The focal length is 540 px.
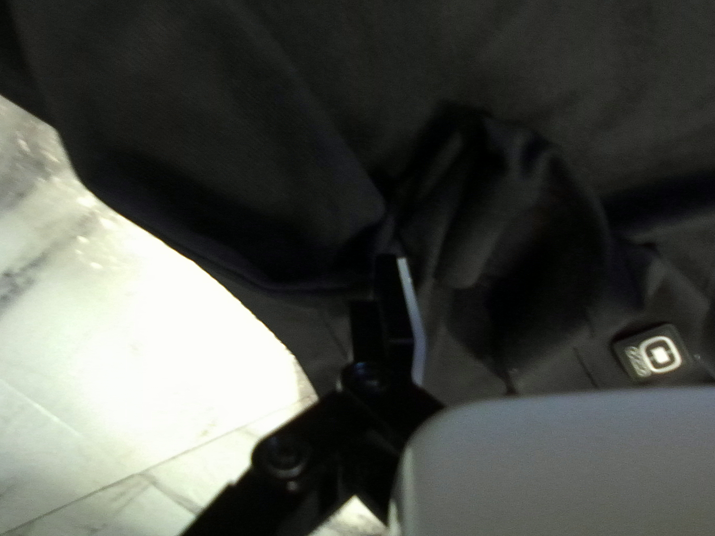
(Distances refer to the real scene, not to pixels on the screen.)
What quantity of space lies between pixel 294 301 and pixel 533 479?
101mm

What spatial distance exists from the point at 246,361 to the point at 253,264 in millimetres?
57

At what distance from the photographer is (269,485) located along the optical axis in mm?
87

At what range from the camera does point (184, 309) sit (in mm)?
177

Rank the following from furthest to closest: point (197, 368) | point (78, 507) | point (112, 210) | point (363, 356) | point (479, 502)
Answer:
point (78, 507) → point (197, 368) → point (112, 210) → point (363, 356) → point (479, 502)

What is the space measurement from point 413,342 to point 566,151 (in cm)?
9.1

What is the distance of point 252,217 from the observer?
0.488ft

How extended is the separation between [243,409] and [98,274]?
8.2cm

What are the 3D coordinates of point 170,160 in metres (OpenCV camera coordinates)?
(-0.048, -0.028, 0.136)

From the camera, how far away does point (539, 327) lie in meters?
0.177

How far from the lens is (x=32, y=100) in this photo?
0.127 meters

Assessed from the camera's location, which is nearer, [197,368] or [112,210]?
[112,210]

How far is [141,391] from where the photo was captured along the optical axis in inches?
7.67

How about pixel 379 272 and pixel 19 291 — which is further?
pixel 19 291

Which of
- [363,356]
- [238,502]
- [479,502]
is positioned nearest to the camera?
[479,502]

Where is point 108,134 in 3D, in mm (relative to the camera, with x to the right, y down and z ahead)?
(-61, -33, 129)

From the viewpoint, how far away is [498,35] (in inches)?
5.63

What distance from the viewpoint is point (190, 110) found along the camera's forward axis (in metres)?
0.131

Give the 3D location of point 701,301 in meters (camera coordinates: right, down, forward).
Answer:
(0.127, 0.013, 0.204)

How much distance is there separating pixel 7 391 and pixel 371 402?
152mm

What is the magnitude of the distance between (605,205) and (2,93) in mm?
174

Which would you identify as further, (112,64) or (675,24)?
(675,24)

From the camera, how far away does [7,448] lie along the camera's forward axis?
19.7cm
